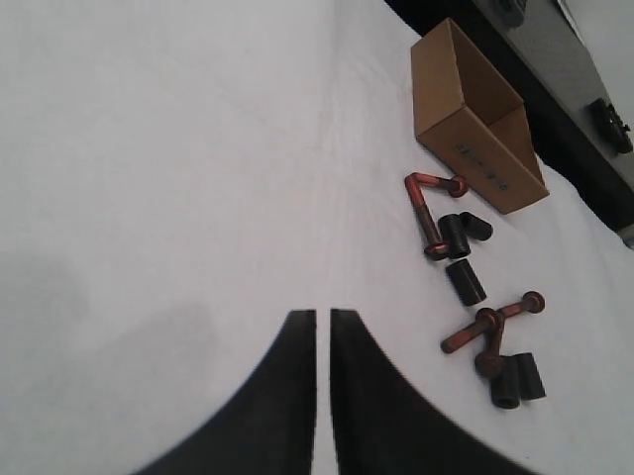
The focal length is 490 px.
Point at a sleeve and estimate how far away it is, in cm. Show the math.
Location: (466, 282)
Endpoints: (454, 262), (476, 303)
Span in the image = √((476 − 454)² + (303 − 262)²) = 47 px
Physical span ≈ 3.5 cm
Depth = focal length × physical span ÷ span in the image = 490 × 3.5 ÷ 47 = 36.5 cm
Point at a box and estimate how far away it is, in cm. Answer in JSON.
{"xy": [475, 148], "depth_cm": 46.1}
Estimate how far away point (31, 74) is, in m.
0.22
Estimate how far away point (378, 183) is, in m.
0.38
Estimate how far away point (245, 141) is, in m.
0.30
